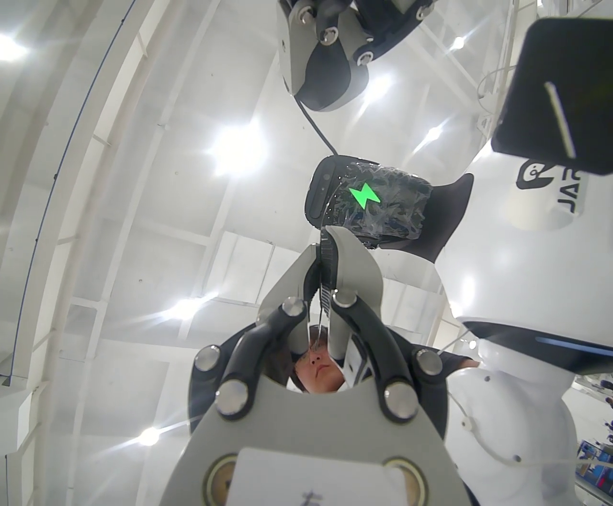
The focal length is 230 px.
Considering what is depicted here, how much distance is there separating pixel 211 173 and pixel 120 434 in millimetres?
5287

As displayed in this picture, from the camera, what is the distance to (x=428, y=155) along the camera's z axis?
15.812 feet

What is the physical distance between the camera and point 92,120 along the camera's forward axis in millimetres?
2998

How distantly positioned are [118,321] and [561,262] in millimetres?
5400

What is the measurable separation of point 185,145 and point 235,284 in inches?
99.39

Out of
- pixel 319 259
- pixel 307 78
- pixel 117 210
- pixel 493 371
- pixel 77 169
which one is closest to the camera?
pixel 319 259

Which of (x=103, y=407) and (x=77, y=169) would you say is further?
(x=103, y=407)

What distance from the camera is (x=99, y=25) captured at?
2801 mm

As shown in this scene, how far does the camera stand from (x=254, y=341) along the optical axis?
0.075 meters

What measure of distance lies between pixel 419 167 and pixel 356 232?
16.805 feet

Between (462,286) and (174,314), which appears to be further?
(174,314)

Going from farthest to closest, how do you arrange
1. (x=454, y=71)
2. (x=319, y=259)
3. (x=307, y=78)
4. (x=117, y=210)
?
(x=454, y=71) > (x=117, y=210) > (x=307, y=78) > (x=319, y=259)

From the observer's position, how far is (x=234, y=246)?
4.016m

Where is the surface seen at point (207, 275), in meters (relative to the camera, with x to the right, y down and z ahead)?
(-1.975, 0.573, 4.005)

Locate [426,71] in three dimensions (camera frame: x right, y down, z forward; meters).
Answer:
(2.079, -3.359, 4.380)

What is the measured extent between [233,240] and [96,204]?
7.844 feet

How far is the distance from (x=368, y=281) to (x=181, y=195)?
437.6 centimetres

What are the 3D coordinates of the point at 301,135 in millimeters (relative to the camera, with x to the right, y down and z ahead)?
(-288, -1850, 3925)

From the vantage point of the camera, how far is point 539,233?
19.4 cm

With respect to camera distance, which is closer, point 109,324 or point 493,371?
point 493,371

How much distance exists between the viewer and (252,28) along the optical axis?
3491 millimetres

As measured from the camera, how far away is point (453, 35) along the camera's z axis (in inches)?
171.79

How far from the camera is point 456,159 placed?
4932 mm
